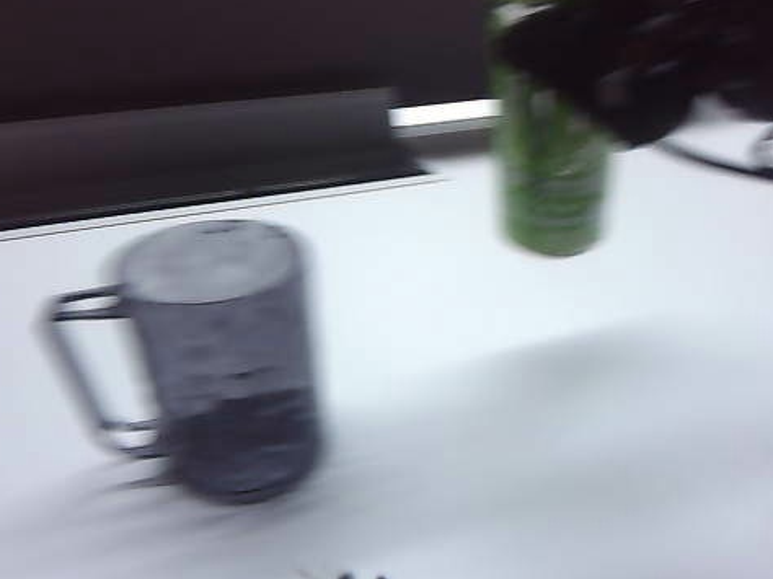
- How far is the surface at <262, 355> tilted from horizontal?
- 88 deg.
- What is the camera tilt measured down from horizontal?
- 29 deg.
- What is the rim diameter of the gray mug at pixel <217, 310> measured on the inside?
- 7 cm.
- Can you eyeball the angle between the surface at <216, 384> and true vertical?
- 2 deg.
